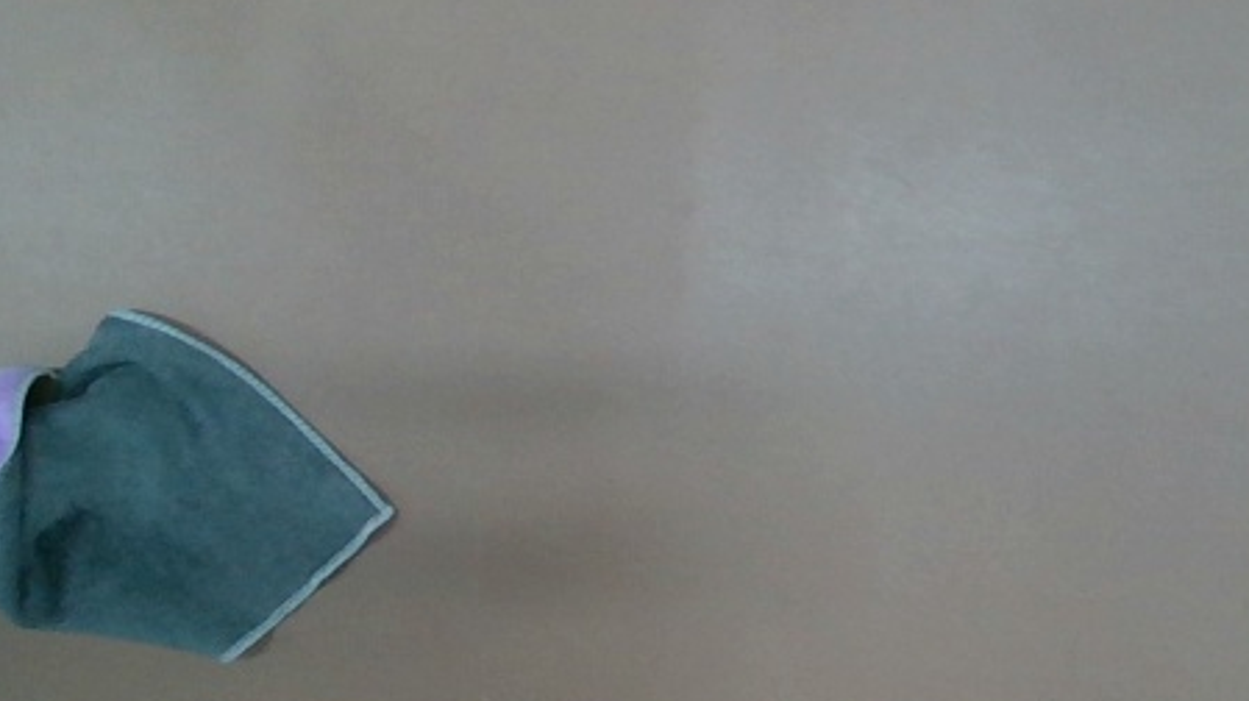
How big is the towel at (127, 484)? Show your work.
True size ≈ 18.6 cm
Edge pixels: (22, 368), (265, 636)
Size in the image = √((265 − 22)² + (636 − 368)²) = 362 px
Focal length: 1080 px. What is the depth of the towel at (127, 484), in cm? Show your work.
Distance from the camera = focal length × true size ÷ size in the image = 1080 × 18.6 ÷ 362 = 55.5 cm
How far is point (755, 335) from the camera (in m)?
0.575
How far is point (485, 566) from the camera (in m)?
0.586
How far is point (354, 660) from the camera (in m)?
0.590
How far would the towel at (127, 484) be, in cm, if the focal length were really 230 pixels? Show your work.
Distance from the camera = focal length × true size ÷ size in the image = 230 × 18.6 ÷ 362 = 11.8 cm
